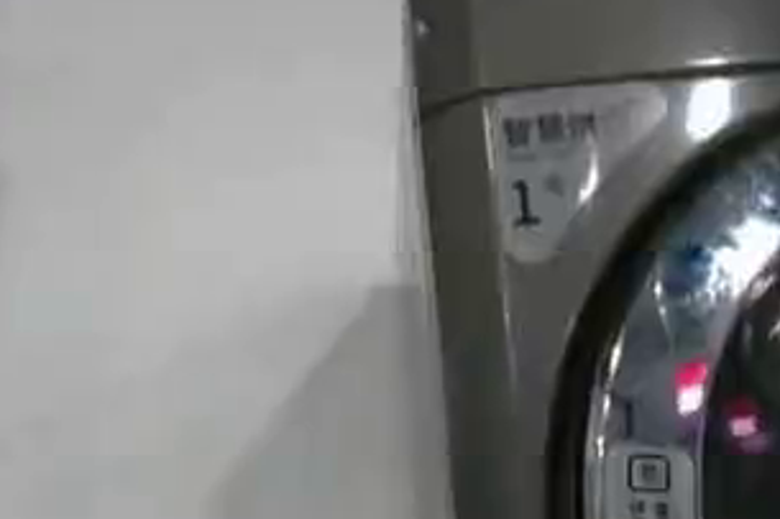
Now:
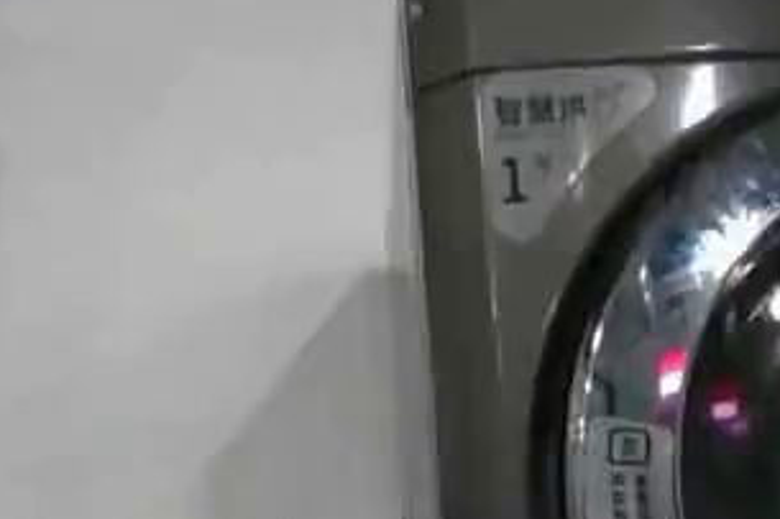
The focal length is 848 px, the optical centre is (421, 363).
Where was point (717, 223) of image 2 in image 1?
[732, 241]
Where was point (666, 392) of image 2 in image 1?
[685, 410]
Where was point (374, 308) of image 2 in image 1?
[385, 326]
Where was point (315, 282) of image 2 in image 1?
[324, 299]
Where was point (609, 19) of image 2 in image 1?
[618, 35]
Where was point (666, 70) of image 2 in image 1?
[677, 85]
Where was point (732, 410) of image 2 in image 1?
[752, 426]
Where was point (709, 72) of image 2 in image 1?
[722, 87]
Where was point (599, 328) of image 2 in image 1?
[616, 349]
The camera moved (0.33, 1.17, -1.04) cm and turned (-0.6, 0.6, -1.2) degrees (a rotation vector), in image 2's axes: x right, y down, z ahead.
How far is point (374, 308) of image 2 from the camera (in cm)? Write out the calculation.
In image 1: (385, 326)
Lens distortion: small
With the camera's turn undone = (385, 326) rotated by (0.6, -0.6, 1.2) degrees = (377, 316)
Parallax in y = 316 − 308 = 8 px, too small to triangulate
Depth by eye ≈ 155.5 cm
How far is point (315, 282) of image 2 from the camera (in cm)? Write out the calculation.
In image 1: (324, 299)
Lens distortion: small
With the camera's turn undone = (324, 299) rotated by (0.6, -0.6, 1.2) degrees = (316, 288)
Parallax in y = 288 − 282 = 6 px, too small to triangulate
Depth by eye ≈ 155.9 cm
